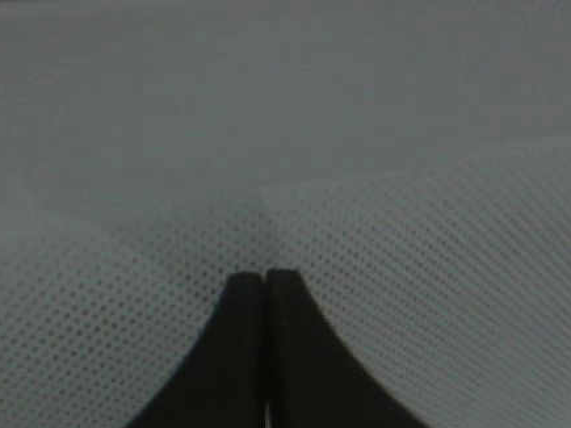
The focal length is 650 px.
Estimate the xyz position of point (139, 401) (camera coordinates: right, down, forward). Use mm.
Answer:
(-33, 42, 151)

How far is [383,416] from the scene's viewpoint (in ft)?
0.249

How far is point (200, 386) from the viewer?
0.271ft

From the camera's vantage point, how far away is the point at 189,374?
86mm

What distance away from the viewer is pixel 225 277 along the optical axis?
145 millimetres

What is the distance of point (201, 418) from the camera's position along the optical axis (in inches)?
2.99

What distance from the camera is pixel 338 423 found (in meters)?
0.074

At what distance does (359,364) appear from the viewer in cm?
8.8

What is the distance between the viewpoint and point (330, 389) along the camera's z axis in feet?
0.268

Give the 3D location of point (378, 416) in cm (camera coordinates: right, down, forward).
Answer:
(1.0, 2.3, 7.6)

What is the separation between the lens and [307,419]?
7.5cm
